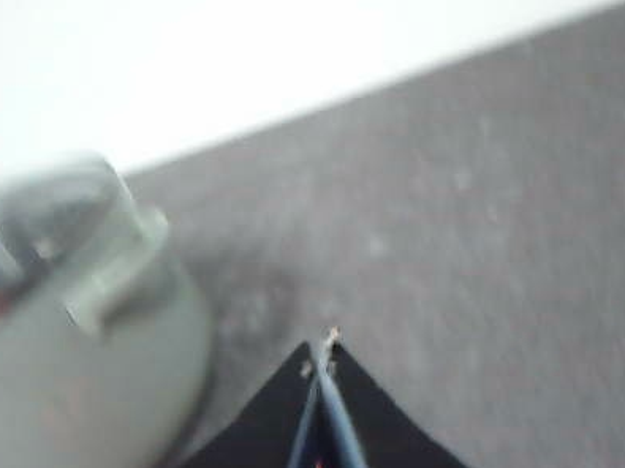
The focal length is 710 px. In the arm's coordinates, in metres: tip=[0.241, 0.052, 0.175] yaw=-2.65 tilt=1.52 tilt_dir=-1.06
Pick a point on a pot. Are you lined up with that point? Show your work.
Pot: pixel (40, 369)
Spot straight below the gripper: below the picture
Gap right in the picture: about -0.163 m
Gap up in the picture: about 0.164 m
Picture right, in the arm's axes = (cos(yaw), sin(yaw)) = (cos(-2.65), sin(-2.65)) = (-0.882, -0.472)
Picture up, in the arm's axes = (-sin(yaw), cos(yaw)) = (0.472, -0.882)
Move = gap right * picture right + gap up * picture up = -0.163 * (-0.882, -0.472) + 0.164 * (0.472, -0.882) = (0.221, -0.068) m
Goal = tip + move = (0.241, 0.052) + (0.221, -0.068) = (0.462, -0.016) m
Distance to move = sqrt(0.221^2 + (-0.068)^2) = 0.231 m
Lined up (within 0.02 m)? 0.231 >= 0.02, so no
